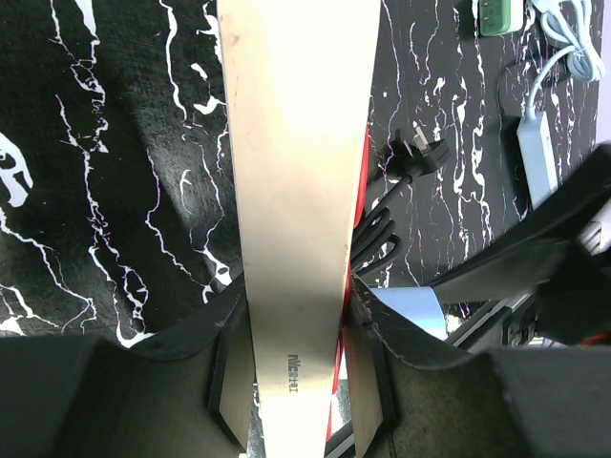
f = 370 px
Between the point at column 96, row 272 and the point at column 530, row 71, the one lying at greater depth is the point at column 530, row 71.
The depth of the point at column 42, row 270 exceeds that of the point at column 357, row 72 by 12 centimeters.
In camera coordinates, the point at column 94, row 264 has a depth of 20 centimeters.
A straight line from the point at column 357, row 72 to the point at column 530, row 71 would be 52 centimeters long.
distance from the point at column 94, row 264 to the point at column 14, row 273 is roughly 4 centimeters
